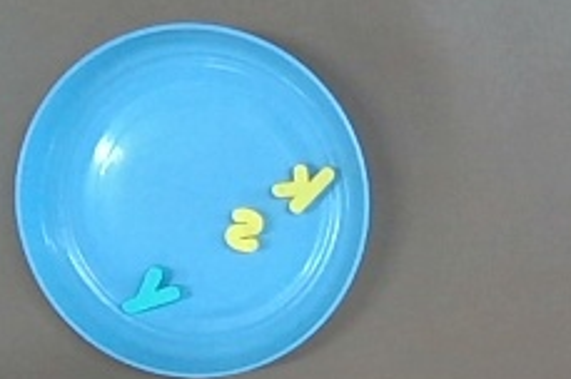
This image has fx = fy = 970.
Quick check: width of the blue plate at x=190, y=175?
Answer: 7.7 in
